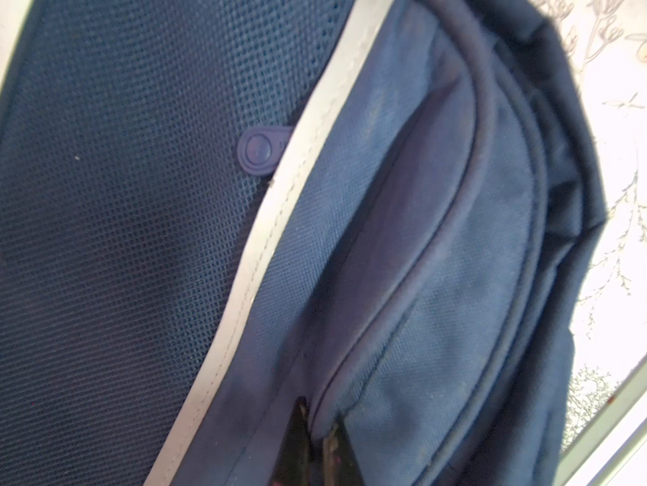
How much distance separates the camera from the student bag at pixel x=108, y=252? In meters, please. Roughly is fine. Reply in plain English. -> It's about 0.08 m away.
How much distance separates the camera from pixel x=639, y=393? In meters, please. Roughly is fine. Reply in plain English. -> It's about 0.16 m away.
How much distance separates the camera from pixel x=181, y=377? In meters, please. Roughly is fine. Reply in plain English. -> It's about 0.09 m away.
How much distance separates the camera from pixel x=218, y=227? In meters, please. Roughly is fine. Reply in plain English. -> It's about 0.08 m away.
How much distance separates the camera from pixel x=149, y=48? In meters, please. Roughly is fine. Reply in plain English. -> It's about 0.07 m away.
